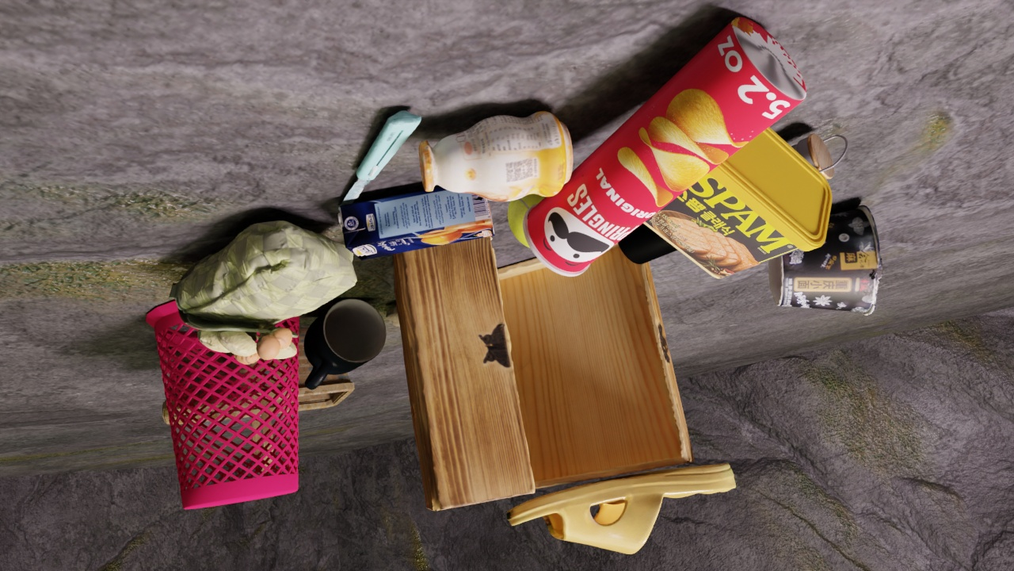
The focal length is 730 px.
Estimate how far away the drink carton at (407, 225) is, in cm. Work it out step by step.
Edge pixels: (342, 230), (488, 204)
True span across the view ≈ 13.3 cm
Apparent span = sqrt((488 - 342)^2 + (230 - 204)^2) = 148 px
Depth = focal length * true span / apparent span = 730 * 13.3 / 148 = 65.6 cm
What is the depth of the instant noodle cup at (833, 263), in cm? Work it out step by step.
Edge pixels: (768, 263), (881, 263)
True span across the view ≈ 14.2 cm
Apparent span = 881 - 768 = 113 px
Depth = focal length * true span / apparent span = 730 * 14.2 / 113 = 91.7 cm
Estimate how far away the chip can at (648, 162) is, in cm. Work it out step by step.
Edge pixels: (546, 265), (782, 46)
True span across the view ≈ 23.4 cm
Apparent span = sqrt((782 - 546)^2 + (265 - 46)^2) = 322 px
Depth = focal length * true span / apparent span = 730 * 23.4 / 322 = 53.0 cm
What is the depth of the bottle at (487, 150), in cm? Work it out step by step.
Edge pixels: (420, 166), (572, 151)
True span across the view ≈ 11.1 cm
Apparent span = sqrt((572 - 420)^2 + (166 - 151)^2) = 153 px
Depth = focal length * true span / apparent span = 730 * 11.1 / 153 = 53.0 cm
